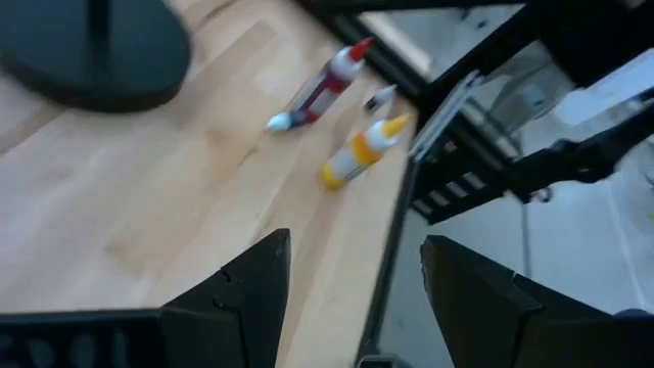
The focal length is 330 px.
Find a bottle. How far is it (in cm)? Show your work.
Pixel: (358, 156)
Edges: (355, 137), (376, 161)
Size in the image = sqrt((376 - 355)^2 + (161 - 137)^2) = 32 px
Real size ≈ 3.2 cm
Depth = focal length * real size / size in the image = 330 * 3.2 / 32 = 33.0 cm
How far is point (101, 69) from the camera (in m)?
0.260
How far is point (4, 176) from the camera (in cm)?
22.1
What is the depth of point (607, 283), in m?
2.804
